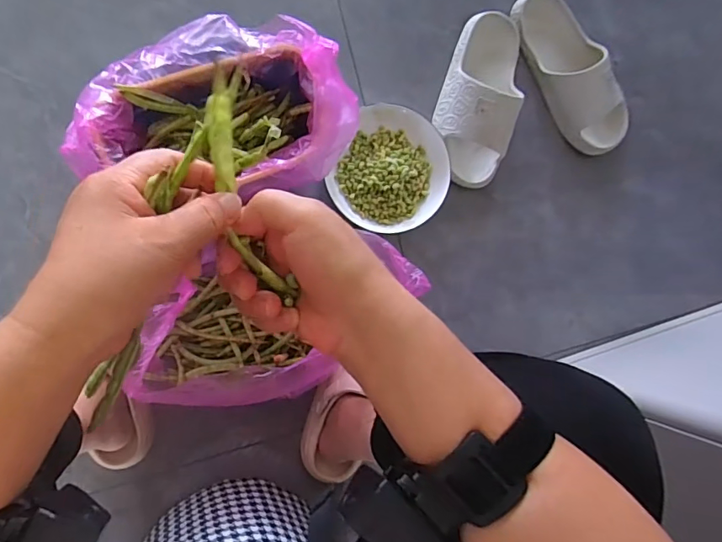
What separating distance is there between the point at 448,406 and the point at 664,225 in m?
0.792

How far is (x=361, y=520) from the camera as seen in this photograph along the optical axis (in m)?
0.253

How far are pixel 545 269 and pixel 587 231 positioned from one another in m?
0.101

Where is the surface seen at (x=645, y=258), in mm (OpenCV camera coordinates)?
(477, -23, 880)

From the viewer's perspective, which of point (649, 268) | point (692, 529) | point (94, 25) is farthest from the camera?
point (649, 268)

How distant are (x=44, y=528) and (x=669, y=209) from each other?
95.5cm

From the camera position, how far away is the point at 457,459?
0.791ft

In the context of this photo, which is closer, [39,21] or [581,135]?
[39,21]

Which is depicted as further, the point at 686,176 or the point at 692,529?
the point at 686,176

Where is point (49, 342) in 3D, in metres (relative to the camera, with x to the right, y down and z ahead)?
(-0.131, 0.030, 0.190)

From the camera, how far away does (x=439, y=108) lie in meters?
0.745

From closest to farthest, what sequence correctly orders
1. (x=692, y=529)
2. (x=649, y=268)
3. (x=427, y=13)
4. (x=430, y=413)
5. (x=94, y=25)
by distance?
(x=430, y=413) → (x=692, y=529) → (x=94, y=25) → (x=427, y=13) → (x=649, y=268)

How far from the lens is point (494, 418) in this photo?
24.8 centimetres

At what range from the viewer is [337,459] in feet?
2.113

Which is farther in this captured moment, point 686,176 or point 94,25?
point 686,176

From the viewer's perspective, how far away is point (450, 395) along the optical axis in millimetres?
248

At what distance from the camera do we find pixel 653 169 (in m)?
0.855

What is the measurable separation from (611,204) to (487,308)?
11.13 inches

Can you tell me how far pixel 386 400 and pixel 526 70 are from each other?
2.245 ft

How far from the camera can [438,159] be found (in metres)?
0.721

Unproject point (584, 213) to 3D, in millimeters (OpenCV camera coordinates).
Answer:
(361, -96, 835)

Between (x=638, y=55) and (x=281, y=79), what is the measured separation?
2.213 ft

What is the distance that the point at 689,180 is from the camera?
89.8cm
